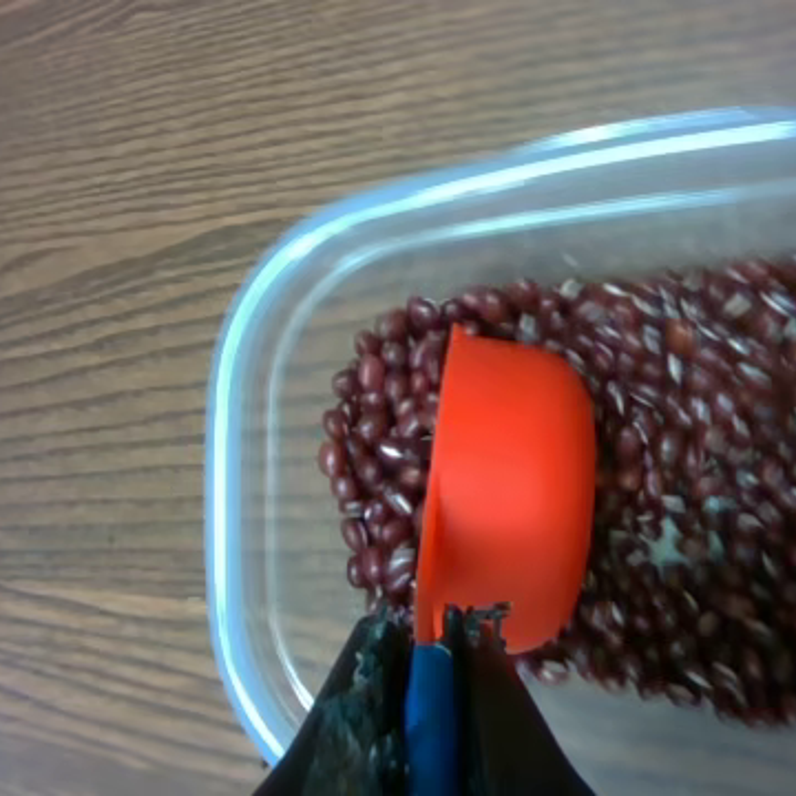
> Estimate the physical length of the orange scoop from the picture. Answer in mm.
49 millimetres
